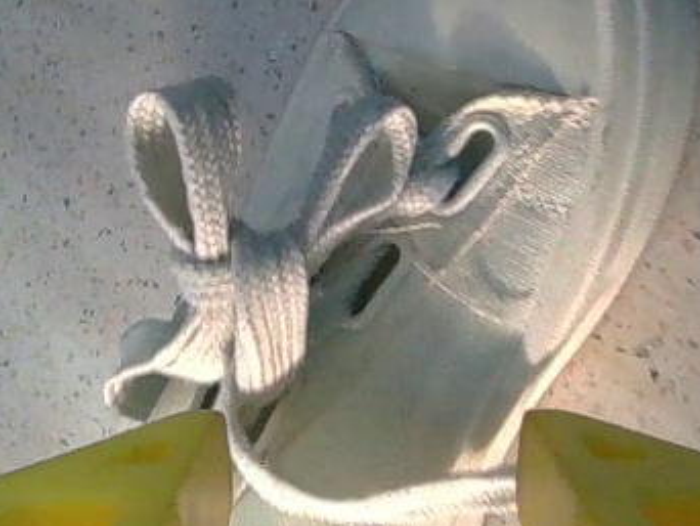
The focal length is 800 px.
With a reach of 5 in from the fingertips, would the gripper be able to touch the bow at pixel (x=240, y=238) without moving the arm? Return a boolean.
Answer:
true
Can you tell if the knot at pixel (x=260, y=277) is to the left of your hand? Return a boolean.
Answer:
true
